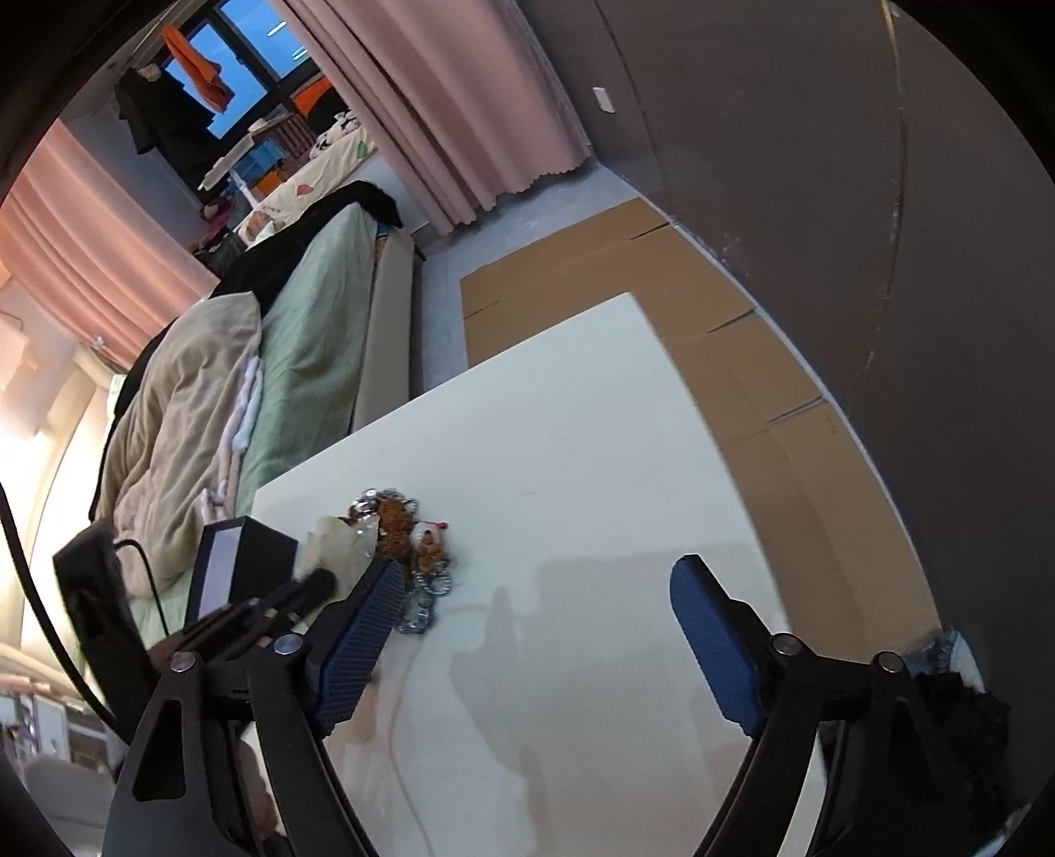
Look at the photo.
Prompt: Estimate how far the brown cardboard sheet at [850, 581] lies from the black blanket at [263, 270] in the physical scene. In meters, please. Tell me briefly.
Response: I'd say 1.479 m.

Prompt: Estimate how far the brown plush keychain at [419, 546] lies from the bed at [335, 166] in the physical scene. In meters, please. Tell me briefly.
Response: roughly 1.678 m

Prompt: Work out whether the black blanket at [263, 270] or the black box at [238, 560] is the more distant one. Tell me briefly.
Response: The black blanket sits farther back.

